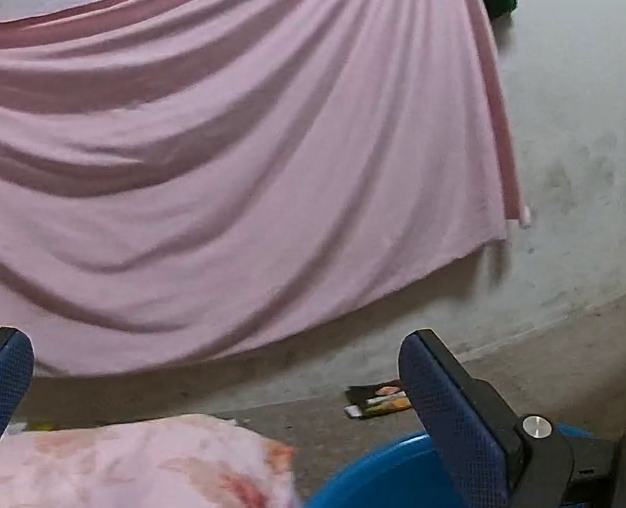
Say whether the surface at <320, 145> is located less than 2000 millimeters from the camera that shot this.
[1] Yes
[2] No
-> [1] Yes
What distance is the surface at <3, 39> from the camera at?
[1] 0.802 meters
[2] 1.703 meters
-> [1] 0.802 meters
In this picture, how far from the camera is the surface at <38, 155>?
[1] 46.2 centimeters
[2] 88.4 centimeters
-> [2] 88.4 centimeters
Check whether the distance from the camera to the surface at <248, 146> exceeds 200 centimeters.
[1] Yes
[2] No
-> [2] No
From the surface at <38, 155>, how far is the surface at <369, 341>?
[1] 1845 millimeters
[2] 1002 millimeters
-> [2] 1002 millimeters
